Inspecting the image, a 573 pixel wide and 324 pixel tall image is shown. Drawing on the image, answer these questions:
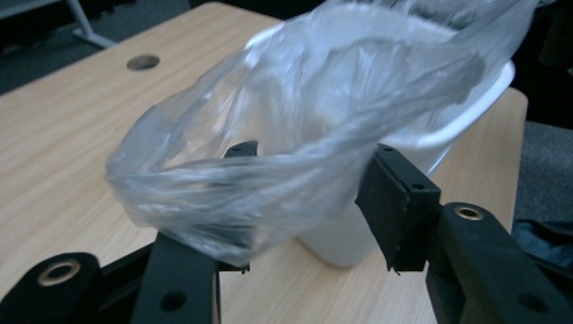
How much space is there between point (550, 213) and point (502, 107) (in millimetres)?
1008

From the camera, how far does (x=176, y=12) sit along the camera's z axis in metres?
2.127

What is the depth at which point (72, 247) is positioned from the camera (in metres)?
0.249

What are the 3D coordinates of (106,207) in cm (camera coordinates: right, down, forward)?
(-17.1, 4.3, 27.6)

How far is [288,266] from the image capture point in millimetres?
243

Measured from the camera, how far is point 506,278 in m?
0.052

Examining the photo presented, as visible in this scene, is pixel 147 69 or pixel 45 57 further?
pixel 45 57

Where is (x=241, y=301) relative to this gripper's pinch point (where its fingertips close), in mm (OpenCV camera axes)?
(-44, 99, 110)

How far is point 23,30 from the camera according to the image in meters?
1.751

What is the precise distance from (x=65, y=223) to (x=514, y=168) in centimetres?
45.9

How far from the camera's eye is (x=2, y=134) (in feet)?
1.116

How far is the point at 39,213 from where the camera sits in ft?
0.887

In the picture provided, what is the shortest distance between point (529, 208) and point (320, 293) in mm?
1243

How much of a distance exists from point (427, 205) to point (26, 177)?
37.7 centimetres

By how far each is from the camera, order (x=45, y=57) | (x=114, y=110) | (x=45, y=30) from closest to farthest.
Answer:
(x=114, y=110)
(x=45, y=57)
(x=45, y=30)

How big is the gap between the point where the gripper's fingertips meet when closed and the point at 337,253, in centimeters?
13.3

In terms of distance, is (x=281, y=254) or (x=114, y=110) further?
(x=114, y=110)

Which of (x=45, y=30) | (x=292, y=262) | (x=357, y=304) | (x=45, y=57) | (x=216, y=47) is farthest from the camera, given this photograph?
(x=45, y=30)

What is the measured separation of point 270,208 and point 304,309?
0.176 meters

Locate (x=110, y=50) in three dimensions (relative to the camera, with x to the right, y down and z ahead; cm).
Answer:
(-28.9, -18.3, 47.6)

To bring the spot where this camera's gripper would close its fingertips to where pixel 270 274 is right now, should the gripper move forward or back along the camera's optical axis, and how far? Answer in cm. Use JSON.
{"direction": "forward", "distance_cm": 12.4}

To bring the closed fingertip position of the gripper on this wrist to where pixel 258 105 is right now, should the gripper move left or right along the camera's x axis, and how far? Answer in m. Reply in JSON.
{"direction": "left", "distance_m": 0.024}

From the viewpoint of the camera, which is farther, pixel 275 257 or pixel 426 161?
pixel 275 257

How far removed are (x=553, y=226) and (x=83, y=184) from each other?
51.6cm

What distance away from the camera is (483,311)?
0.050m

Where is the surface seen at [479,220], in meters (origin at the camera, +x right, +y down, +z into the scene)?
(0.045, 0.014, 0.068)

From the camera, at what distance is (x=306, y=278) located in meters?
0.236
